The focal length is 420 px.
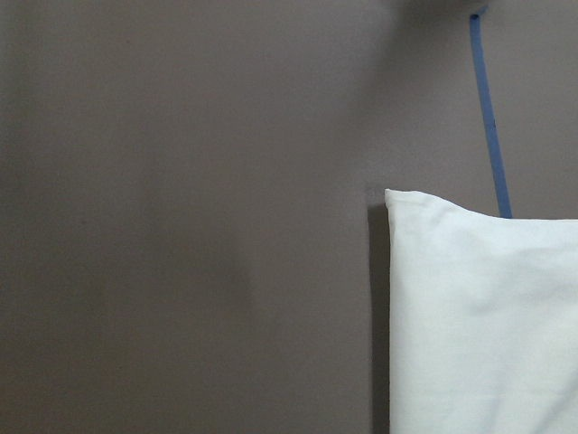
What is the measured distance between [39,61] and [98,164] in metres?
0.09

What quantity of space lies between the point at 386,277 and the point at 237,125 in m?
0.15

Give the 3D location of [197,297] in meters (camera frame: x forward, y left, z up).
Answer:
(0.258, 0.056, -0.048)

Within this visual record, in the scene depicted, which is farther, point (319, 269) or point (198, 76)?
point (198, 76)

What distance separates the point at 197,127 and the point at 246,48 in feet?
0.25

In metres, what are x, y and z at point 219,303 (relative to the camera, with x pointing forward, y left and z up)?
(0.259, 0.043, -0.052)

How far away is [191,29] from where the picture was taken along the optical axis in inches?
12.26

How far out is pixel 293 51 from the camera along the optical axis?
321 millimetres

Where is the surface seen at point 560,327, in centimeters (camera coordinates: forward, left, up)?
(28.9, -18.7, -7.5)

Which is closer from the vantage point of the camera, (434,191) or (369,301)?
(369,301)

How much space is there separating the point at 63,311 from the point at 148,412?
0.08 m

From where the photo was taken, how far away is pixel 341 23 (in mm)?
336

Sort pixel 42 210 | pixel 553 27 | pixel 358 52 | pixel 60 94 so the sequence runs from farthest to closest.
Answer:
pixel 553 27, pixel 358 52, pixel 60 94, pixel 42 210

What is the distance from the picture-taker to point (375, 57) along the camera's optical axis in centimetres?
33.2

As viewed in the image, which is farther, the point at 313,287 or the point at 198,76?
the point at 198,76

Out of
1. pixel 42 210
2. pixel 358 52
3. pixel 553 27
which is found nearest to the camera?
pixel 42 210

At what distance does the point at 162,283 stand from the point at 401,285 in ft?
0.50

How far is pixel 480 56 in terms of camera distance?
1.151ft

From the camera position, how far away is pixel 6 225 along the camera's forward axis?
0.25m

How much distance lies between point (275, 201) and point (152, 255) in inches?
3.41

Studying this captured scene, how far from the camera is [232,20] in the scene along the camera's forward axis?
32.0 centimetres

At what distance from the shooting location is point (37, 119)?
0.27 meters

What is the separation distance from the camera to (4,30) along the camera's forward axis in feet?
0.94
